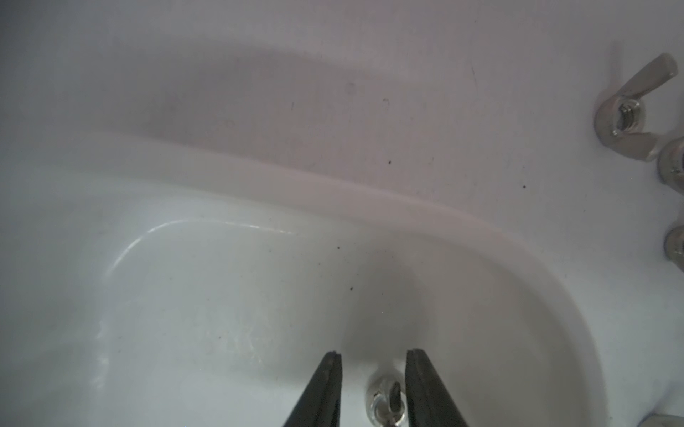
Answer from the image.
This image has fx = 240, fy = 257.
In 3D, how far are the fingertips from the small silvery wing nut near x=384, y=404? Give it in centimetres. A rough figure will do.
Estimated at 3 cm.
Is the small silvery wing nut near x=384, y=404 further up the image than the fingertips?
No.
